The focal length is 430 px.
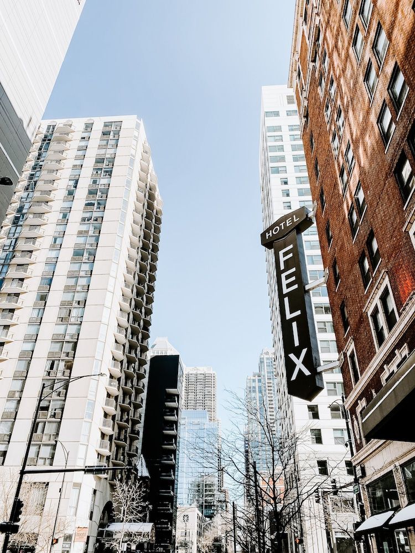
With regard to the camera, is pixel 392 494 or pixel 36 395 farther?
pixel 36 395

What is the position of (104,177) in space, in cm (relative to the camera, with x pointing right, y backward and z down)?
(-1840, -7638, -1771)

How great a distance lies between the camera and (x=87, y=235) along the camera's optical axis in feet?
229

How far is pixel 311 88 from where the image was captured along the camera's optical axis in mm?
32062

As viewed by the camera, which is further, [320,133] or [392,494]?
[320,133]

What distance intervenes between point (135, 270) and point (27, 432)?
3176 cm

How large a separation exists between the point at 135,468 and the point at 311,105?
63618 millimetres

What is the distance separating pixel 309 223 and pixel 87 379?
45889 millimetres

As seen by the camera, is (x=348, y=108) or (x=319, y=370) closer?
(x=319, y=370)

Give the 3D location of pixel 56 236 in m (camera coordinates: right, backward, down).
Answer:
(-24.88, -70.44, -6.50)

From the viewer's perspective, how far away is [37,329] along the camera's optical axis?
61.9 m

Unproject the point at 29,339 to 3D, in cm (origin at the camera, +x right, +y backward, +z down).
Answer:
(-2544, -6128, 898)

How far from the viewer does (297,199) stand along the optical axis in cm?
7562

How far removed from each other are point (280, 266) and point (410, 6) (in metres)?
10.7

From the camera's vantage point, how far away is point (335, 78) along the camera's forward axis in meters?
25.2

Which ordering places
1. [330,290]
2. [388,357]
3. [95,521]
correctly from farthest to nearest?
[95,521]
[330,290]
[388,357]

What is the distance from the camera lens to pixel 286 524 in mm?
14914

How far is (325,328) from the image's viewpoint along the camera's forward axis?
197ft

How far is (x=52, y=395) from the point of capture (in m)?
56.8

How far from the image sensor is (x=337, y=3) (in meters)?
23.8

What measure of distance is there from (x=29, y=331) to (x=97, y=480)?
74.4ft

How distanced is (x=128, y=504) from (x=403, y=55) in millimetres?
59077

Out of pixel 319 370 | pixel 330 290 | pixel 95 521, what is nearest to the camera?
pixel 319 370
